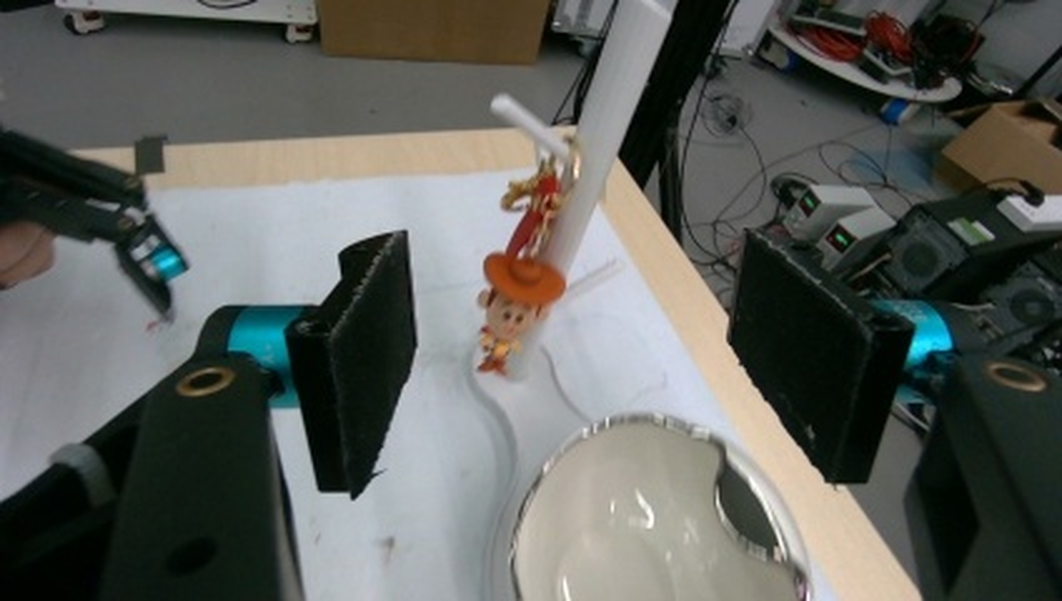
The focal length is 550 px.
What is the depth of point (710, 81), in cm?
233.3
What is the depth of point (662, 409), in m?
0.39
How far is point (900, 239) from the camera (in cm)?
132.7
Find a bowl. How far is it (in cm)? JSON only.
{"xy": [654, 522], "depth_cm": 29.5}
